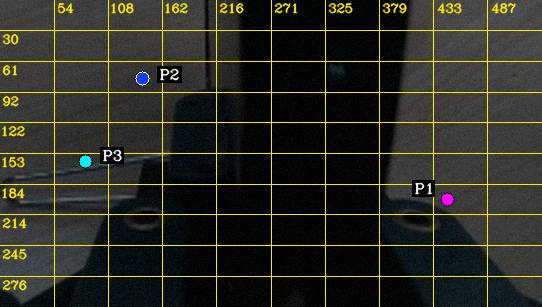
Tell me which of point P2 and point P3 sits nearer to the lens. Point P3
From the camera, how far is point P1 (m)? 0.244 m
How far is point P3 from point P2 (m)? 0.063 m
